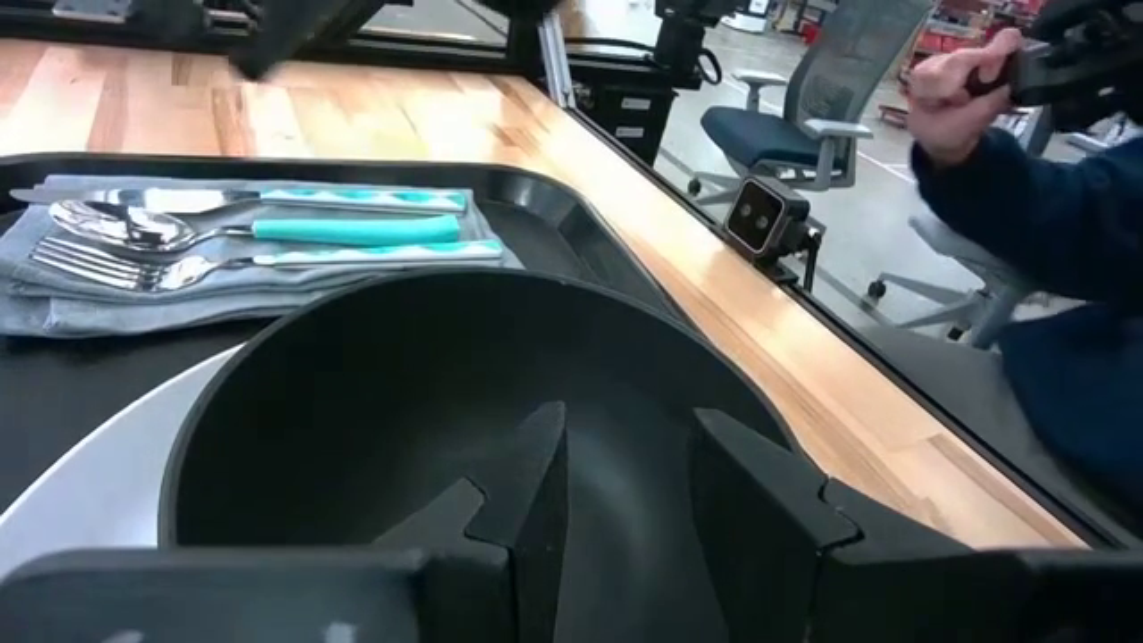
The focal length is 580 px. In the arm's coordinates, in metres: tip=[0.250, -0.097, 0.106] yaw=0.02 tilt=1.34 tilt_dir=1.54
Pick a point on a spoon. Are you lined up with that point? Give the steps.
Spoon: pixel (125, 224)
Going straight down, the gripper lands at: (563, 637)
Gap right in the image ≈ -0.195 m
Gap up in the image ≈ 0.147 m
Image right, in the arm's axes = (cos(yaw), sin(yaw)) = (cos(0.02), sin(0.02)) = (1.000, 0.020)
Image up, in the arm's axes = (-sin(yaw), cos(yaw)) = (-0.020, 1.000)
Move = gap right · image right + gap up · image up = -0.195 · (1.000, 0.020) + 0.147 · (-0.020, 1.000) = (-0.198, 0.143) m
Goal = tip + move = (0.250, -0.097) + (-0.198, 0.143) = (0.052, 0.046) m
Length of the move = √((-0.198)² + 0.143²) = 0.244 m
Lined up (within 0.02 m)? 0.244 ≥ 0.02, so no
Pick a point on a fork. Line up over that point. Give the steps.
Fork: pixel (97, 267)
Going straight down, the gripper lands at: (563, 637)
Gap right in the image ≈ -0.189 m
Gap up in the image ≈ 0.118 m
Image right, in the arm's axes = (cos(yaw), sin(yaw)) = (cos(0.02), sin(0.02)) = (1.000, 0.020)
Image up, in the arm's axes = (-sin(yaw), cos(yaw)) = (-0.020, 1.000)
Move = gap right · image right + gap up · image up = -0.189 · (1.000, 0.020) + 0.118 · (-0.020, 1.000) = (-0.191, 0.114) m
Goal = tip + move = (0.250, -0.097) + (-0.191, 0.114) = (0.059, 0.017) m
Length of the move = √((-0.191)² + 0.114²) = 0.222 m
Already lined up (within 0.02 m)? 0.222 ≥ 0.02, so no
